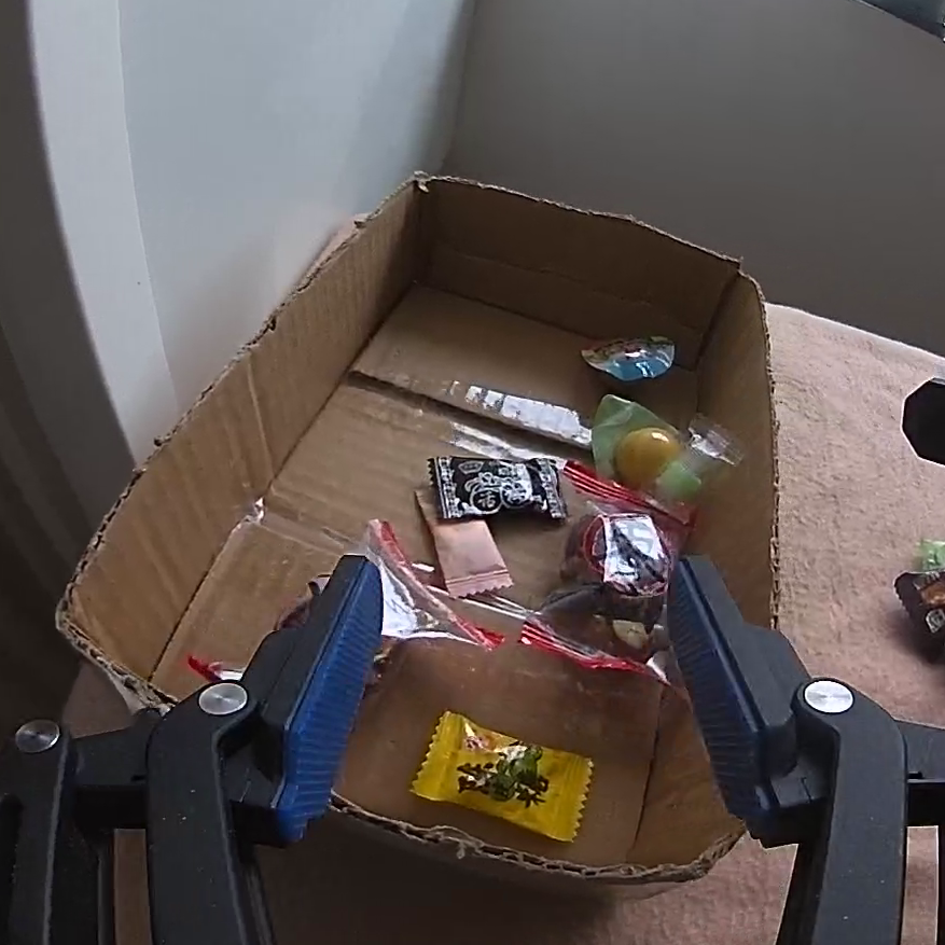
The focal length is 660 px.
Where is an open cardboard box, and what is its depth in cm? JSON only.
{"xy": [753, 436], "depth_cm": 22.9}
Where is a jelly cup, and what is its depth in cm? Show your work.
Position in the image: (630, 355)
Edges: (587, 365), (673, 358)
Size in the image = sqrt((673 - 587)^2 + (365 - 358)^2) = 86 px
Actual size ≈ 3.9 cm
Depth = focal length * actual size / size in the image = 660 * 3.9 / 86 = 29.9 cm
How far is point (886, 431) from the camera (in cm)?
33.1
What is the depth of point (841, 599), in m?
0.246
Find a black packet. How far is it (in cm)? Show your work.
Position in the image: (494, 486)
Edges: (433, 489), (561, 489)
Size in the image = 561 - 433 = 128 px
Actual size ≈ 4.8 cm
Depth = focal length * actual size / size in the image = 660 * 4.8 / 128 = 24.8 cm
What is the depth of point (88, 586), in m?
0.133
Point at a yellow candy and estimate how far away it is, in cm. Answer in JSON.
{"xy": [499, 775], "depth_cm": 16.1}
